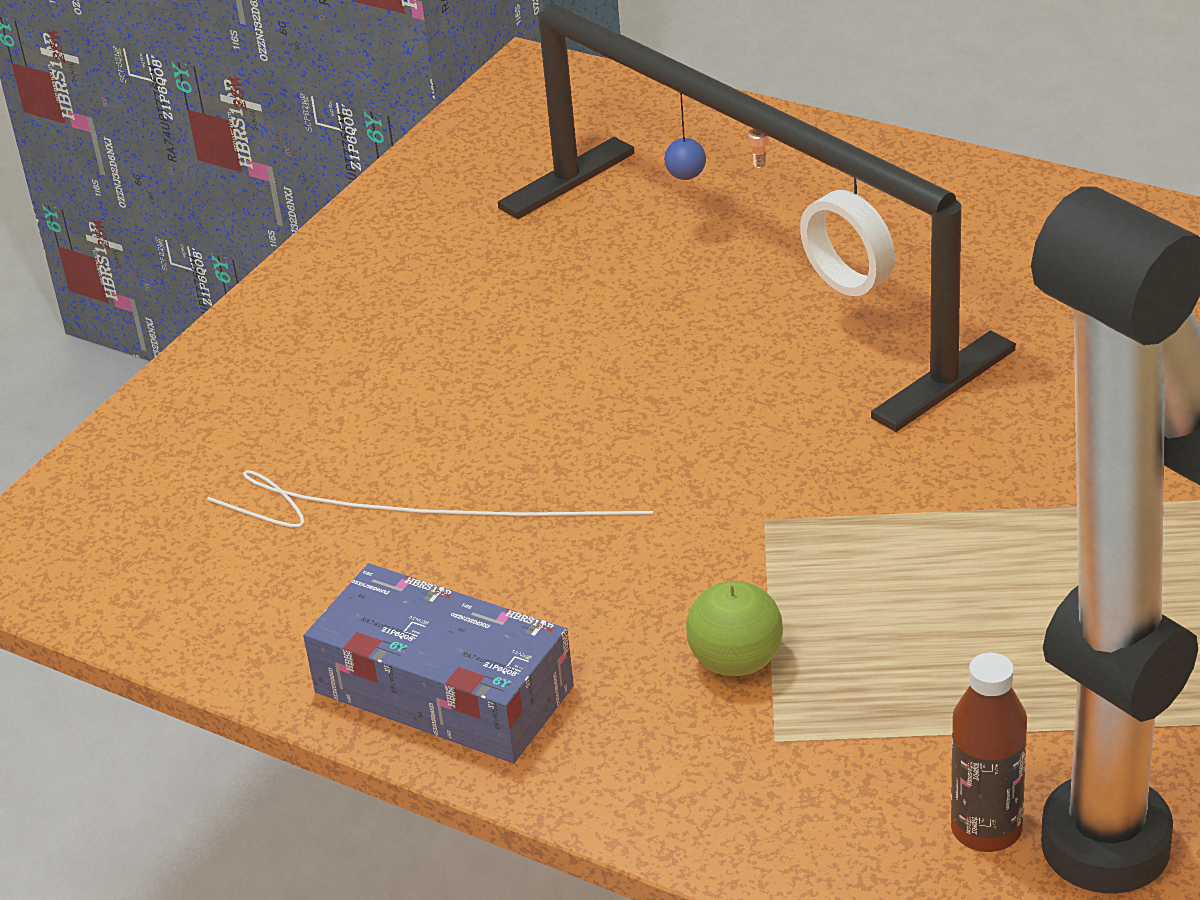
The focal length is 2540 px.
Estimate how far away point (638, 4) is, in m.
4.56
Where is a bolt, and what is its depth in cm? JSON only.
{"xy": [758, 147], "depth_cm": 230.0}
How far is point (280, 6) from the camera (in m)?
3.23
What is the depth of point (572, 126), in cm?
252.9
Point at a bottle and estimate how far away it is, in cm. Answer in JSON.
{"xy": [988, 758], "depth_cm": 178.3}
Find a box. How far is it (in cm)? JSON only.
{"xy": [440, 661], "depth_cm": 195.0}
